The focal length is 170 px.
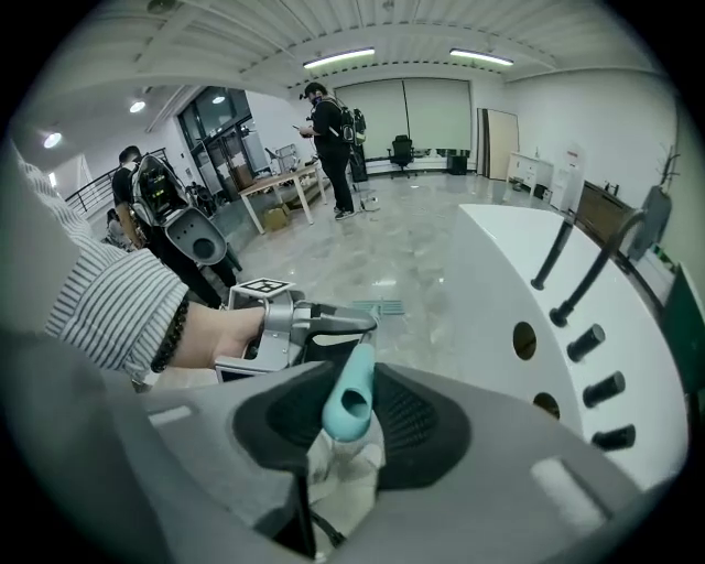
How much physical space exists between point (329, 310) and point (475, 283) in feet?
2.30

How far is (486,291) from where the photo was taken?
0.54m

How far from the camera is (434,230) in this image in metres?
1.61

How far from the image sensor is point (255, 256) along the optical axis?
6.350 feet

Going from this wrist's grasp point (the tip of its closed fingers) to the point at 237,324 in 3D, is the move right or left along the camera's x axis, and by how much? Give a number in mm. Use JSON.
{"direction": "left", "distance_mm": 116}

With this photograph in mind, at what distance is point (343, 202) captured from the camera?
214.0 centimetres

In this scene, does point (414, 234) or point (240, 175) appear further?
point (240, 175)

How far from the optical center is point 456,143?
330.4 centimetres

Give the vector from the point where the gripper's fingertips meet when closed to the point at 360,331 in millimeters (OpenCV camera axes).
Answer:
(15, 12, 101)

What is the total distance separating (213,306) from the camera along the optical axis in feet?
3.85

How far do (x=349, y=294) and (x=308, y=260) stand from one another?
0.67m

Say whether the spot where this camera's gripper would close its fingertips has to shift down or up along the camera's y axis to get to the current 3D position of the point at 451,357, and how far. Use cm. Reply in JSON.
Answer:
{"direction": "down", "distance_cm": 34.1}

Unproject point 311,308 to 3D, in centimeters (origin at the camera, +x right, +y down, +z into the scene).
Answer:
(-5.5, 3.6, 20.5)

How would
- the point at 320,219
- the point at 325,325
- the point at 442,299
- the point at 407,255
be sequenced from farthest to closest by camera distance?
the point at 320,219
the point at 407,255
the point at 442,299
the point at 325,325

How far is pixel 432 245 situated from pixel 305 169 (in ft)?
6.63

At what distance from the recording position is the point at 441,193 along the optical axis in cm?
249.4

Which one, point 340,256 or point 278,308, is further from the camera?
point 340,256

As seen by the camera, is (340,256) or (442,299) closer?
(442,299)

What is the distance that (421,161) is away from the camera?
12.376 ft

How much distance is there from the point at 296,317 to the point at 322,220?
2.34 metres

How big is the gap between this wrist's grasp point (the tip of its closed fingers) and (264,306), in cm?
12.0

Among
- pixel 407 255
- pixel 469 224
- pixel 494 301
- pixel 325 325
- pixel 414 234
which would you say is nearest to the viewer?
pixel 325 325

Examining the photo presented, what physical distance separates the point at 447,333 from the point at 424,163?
4.79 meters

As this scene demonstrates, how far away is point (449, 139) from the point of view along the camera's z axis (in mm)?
3277

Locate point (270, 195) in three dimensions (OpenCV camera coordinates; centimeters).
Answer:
(-227.2, -230.2, 392.8)

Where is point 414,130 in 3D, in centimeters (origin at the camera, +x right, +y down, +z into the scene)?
(158.5, -395.2, 334.2)

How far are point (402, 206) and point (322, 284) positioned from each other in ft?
5.61
